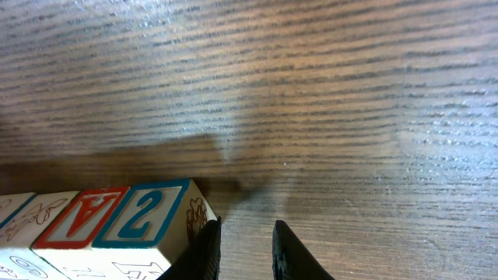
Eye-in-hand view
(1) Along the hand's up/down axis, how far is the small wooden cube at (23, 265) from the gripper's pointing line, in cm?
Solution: Around 1.6 centimetres down, I think.
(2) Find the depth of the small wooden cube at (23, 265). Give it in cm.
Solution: It's 10.0 centimetres away.
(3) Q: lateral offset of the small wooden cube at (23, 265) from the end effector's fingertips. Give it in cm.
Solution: Estimate: 8.8 centimetres to the left.
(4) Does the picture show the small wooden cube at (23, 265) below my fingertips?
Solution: Yes.
